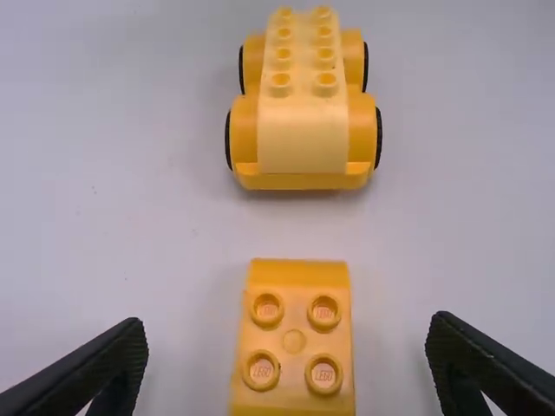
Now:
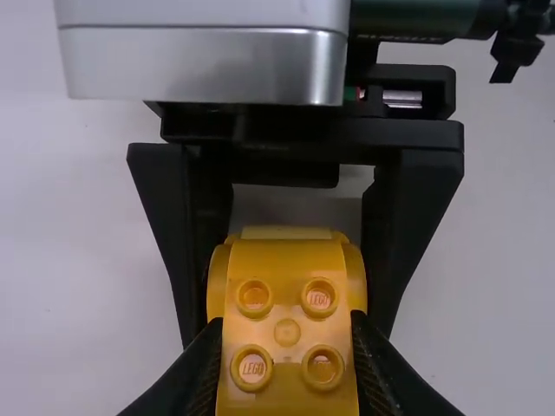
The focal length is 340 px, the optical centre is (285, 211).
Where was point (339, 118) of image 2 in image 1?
out of view
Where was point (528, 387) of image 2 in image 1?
[513, 144]
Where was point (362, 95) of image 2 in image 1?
out of view
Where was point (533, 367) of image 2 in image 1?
[518, 134]
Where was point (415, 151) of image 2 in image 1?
out of view
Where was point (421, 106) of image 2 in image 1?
out of view
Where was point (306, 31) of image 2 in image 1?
out of view
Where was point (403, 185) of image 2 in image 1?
out of view
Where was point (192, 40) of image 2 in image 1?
out of view
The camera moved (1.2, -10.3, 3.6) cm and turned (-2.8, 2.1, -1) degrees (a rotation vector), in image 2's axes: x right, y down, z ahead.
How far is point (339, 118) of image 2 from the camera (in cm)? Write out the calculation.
Match in image 1: out of view, so can't triangulate
Depth ≈ 9.3 cm
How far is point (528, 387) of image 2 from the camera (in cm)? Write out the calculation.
Match in image 1: (513, 144)
Lens distortion: small
Corrected for the turn = (513, 144) rotated by (2.8, -2.1, 1) degrees = (499, 132)
Shift in y = 132 - 387 = -255 px
Pixels from centre = 132 - 211 = -79 px
Depth = (focal length · move down - pixels from centre · move ahead) / shift = (340 · (-10.3) - (-79) · 3.6) / (-255) = (-3502 - (-284.4)) / (-255) = -3217.6 / (-255) = 12.6 cm
